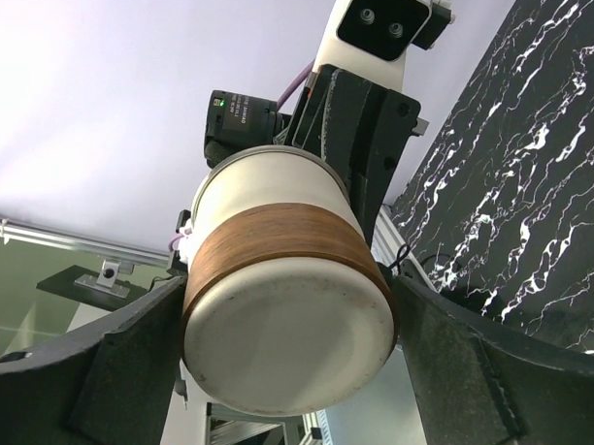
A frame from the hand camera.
What distance is pixel column 427, row 212 from the camera at? Write numbers in words.

Seven hundred fifty-seven millimetres

Pixel column 93, row 158 — depth? Write numbers in words.

Seven hundred eighty-five millimetres

What is the distance between the camera and pixel column 224, row 401? Write numbers in words.

One hundred twenty-five millimetres

how far is it pixel column 224, row 401 to pixel column 121, row 436
Write numbers in words.

Forty-five millimetres

For pixel column 121, row 436 and pixel column 546, row 175, which is farther from the camera?

Pixel column 546, row 175

How far off is pixel column 99, row 8 from whoever took this picture? Write numbers in words.

Six hundred forty-six millimetres

